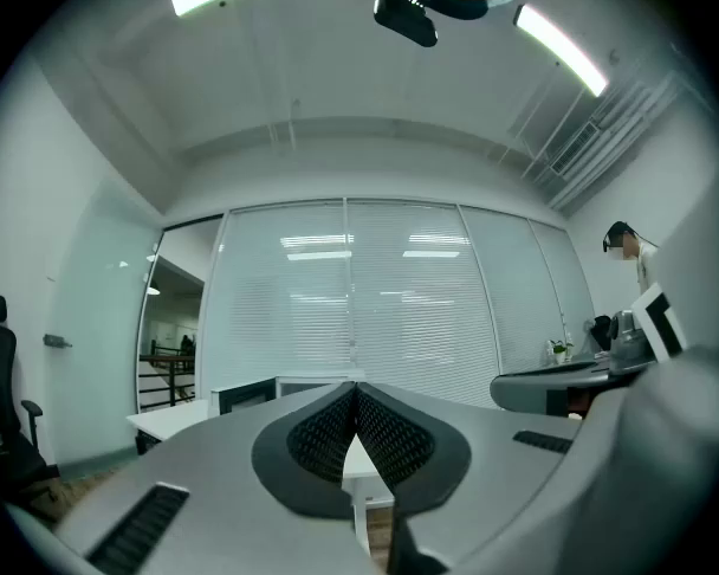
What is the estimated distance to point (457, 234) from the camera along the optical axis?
145.2cm

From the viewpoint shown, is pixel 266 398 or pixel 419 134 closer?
pixel 266 398

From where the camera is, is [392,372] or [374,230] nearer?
[392,372]

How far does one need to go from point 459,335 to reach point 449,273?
47.3 centimetres

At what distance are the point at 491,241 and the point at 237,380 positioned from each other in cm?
237.0

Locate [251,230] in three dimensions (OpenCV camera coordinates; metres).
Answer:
(-0.932, -0.505, 1.366)

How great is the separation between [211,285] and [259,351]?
0.69 meters

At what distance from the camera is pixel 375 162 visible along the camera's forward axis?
1675 millimetres

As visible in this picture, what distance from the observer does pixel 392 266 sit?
129.9 cm

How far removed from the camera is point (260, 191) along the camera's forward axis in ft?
4.81

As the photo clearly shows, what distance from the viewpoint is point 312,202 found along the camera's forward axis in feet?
4.83

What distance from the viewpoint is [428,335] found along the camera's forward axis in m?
1.14

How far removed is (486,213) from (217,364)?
274.6cm

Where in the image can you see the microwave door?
(247, 396)

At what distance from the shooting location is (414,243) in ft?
4.55

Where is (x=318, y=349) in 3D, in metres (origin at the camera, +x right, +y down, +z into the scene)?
(-0.259, 0.395, 1.076)

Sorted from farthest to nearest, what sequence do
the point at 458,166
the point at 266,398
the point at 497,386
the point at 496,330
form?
the point at 458,166
the point at 496,330
the point at 266,398
the point at 497,386

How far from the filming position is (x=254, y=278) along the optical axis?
1.22 metres
